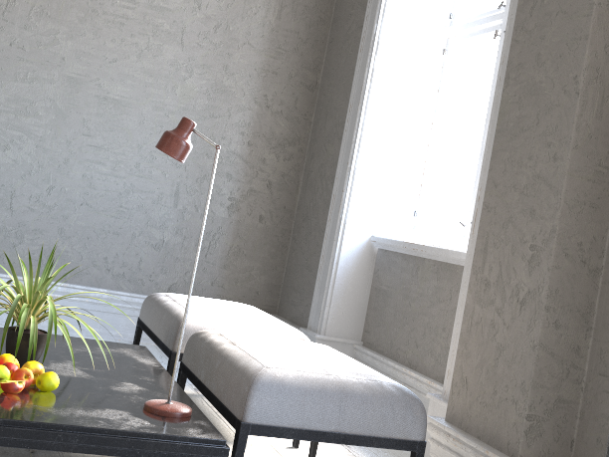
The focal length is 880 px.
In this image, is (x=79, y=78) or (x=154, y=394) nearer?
(x=154, y=394)

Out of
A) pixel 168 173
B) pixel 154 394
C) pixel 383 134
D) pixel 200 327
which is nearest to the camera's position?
pixel 154 394

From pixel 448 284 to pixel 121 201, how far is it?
2162mm

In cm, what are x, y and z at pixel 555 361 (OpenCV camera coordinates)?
(79, 42, 280)

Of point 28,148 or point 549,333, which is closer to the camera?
point 549,333

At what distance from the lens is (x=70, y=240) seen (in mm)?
5237

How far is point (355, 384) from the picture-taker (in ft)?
8.68

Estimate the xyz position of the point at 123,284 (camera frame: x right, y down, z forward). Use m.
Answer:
(-1.09, 0.33, 5.36)

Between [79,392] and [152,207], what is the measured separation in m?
2.90

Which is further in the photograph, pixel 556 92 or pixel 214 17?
pixel 214 17

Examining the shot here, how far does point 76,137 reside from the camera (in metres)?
5.21

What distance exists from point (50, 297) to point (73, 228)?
2.59 m

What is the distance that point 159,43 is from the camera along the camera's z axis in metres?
5.33

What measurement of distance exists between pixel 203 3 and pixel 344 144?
131cm

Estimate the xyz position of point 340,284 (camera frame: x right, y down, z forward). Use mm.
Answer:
(200, 305, 4896)

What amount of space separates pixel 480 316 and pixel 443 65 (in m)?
2.25

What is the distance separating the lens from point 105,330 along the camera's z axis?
17.5ft

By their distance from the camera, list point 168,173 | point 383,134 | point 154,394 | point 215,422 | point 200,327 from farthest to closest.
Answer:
point 168,173, point 383,134, point 215,422, point 200,327, point 154,394

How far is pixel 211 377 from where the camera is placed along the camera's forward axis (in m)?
2.83

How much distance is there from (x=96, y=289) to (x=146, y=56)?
1.43 metres

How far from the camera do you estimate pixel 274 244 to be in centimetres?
566

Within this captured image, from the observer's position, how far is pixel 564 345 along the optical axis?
2806 millimetres

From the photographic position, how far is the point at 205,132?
5.46m
